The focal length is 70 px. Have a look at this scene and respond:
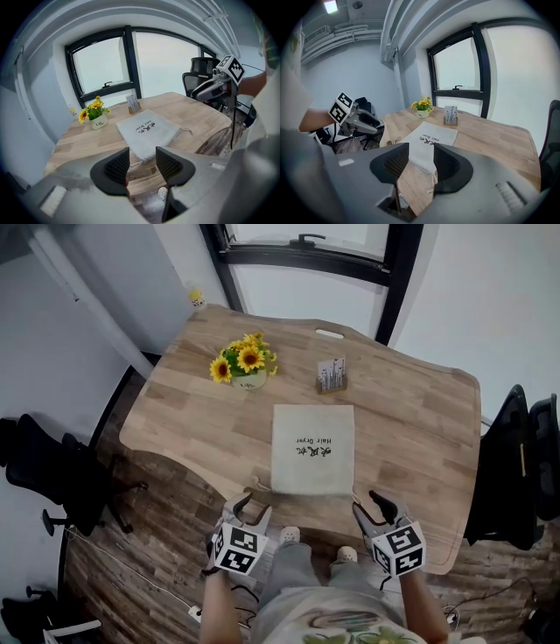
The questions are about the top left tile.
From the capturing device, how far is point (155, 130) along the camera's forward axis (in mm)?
323

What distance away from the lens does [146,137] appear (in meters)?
0.295

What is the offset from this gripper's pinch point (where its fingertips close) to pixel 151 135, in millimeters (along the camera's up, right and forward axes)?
(-53, 40, 191)

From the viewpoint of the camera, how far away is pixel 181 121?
1.167 ft

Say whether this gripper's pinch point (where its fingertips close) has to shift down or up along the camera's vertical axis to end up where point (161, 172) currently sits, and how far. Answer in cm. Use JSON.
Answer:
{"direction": "down", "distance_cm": 4.4}

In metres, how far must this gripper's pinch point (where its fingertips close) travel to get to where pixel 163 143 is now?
0.179

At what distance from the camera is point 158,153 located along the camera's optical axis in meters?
0.098

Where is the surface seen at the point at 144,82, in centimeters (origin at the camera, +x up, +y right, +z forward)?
(51.0, 4.5, 100.8)

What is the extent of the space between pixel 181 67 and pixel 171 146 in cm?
143.0

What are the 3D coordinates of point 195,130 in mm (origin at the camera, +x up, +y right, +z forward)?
(-89, 279, 280)

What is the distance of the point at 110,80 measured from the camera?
0.882 metres

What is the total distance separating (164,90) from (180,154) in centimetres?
126.7

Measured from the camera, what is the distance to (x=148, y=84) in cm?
104.1

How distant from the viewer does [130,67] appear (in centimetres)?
79.8

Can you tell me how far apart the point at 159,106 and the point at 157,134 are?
30.8 centimetres

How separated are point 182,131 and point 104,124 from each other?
48.5cm

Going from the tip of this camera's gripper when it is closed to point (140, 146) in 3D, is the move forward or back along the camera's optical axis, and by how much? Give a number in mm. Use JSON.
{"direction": "forward", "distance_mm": 147}

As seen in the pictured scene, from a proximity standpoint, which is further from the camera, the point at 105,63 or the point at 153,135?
the point at 105,63

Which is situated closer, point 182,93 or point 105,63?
point 105,63

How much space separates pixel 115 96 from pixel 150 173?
1.045 m

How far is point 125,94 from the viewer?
1.022m

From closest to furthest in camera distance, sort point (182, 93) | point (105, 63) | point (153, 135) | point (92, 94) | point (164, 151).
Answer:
point (164, 151), point (153, 135), point (105, 63), point (92, 94), point (182, 93)

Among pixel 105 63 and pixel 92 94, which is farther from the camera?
pixel 92 94

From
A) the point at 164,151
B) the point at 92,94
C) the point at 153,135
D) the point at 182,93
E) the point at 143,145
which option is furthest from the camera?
the point at 182,93

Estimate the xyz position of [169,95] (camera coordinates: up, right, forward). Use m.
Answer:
(0.218, 0.338, 0.754)

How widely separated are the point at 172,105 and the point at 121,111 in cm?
45.8

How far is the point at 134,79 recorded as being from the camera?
876 millimetres
